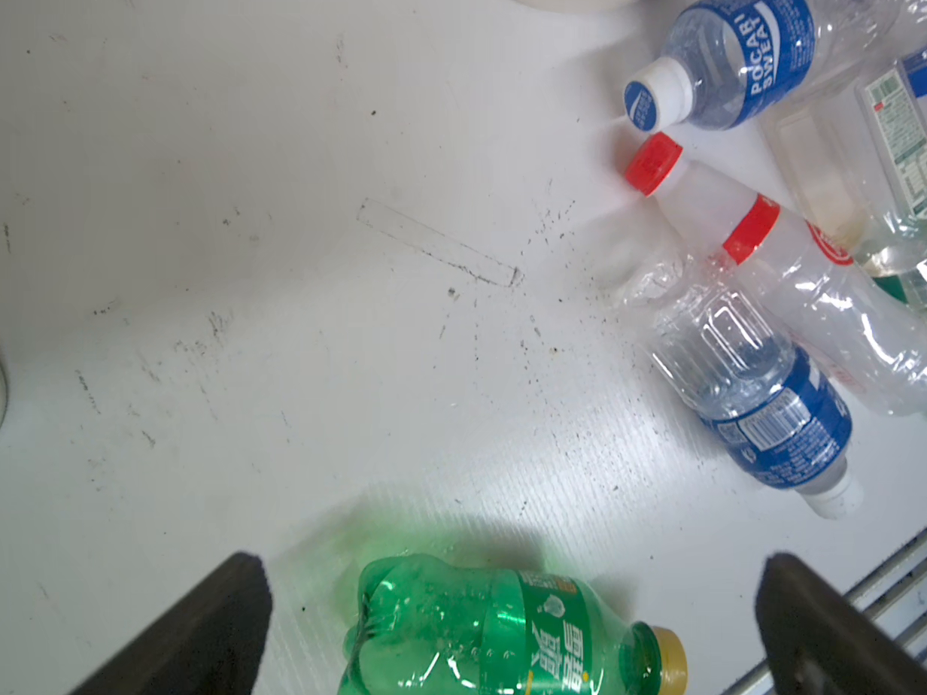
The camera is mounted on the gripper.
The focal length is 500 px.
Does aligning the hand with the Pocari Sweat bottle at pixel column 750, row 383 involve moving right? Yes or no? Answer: yes
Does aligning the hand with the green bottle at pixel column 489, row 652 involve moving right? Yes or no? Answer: no
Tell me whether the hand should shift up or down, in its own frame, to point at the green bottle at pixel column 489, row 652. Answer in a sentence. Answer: In gripper coordinates, the vertical direction toward the green bottle at pixel column 489, row 652 is down.
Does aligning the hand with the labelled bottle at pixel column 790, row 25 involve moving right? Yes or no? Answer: yes
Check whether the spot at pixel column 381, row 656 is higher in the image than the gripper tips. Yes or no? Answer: No.
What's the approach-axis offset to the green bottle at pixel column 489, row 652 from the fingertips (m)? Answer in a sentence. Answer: In the pointing direction, the distance still to close between the jaws and the green bottle at pixel column 489, row 652 is 0.059 m.
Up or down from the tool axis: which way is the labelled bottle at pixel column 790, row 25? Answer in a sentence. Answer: In the gripper frame, the vertical direction toward the labelled bottle at pixel column 790, row 25 is up.
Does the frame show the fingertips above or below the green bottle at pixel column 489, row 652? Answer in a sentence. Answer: In the frame, the fingertips are above the green bottle at pixel column 489, row 652.
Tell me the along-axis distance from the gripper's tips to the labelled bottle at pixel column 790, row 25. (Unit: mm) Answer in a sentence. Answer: Moving straight along its axis, the tool tip reaches the level of the labelled bottle at pixel column 790, row 25 after 209 mm.
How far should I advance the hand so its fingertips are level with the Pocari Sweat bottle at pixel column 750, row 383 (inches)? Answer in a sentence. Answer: Along the tool axis, the Pocari Sweat bottle at pixel column 750, row 383 sits beyond the tool tip by 5.2 in.
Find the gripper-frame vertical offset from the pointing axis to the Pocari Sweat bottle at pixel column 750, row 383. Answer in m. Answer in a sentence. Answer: In the end effector's frame, the vertical correction needed to align with the Pocari Sweat bottle at pixel column 750, row 383 is 0.054 m down.
